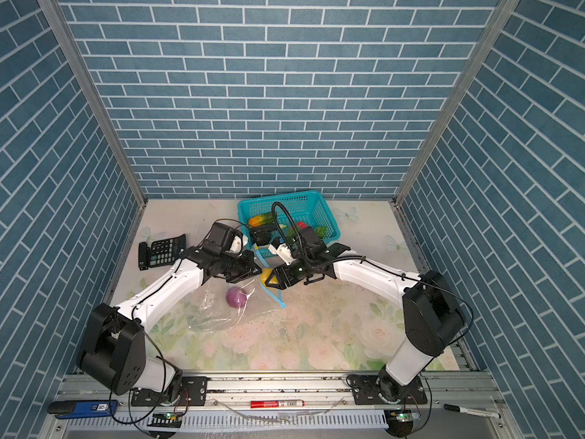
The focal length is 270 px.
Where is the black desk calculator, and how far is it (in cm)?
(158, 247), 104.8 cm
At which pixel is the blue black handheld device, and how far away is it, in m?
(107, 408), 0.700 m
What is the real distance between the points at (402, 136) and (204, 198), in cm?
86.5
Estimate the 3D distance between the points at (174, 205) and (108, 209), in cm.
29.0
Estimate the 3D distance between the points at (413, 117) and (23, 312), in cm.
130.3
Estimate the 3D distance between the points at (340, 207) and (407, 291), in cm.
76.1
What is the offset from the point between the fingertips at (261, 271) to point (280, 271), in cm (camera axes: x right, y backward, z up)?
5.3, 5.2, 0.9
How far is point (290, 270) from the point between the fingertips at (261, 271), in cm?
9.5
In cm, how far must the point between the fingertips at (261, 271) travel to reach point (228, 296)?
14.8
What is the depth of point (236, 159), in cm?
110.0
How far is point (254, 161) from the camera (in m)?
1.107
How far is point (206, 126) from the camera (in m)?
0.986
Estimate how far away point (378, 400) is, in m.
0.738
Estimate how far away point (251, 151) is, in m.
1.069
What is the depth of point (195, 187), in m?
1.221
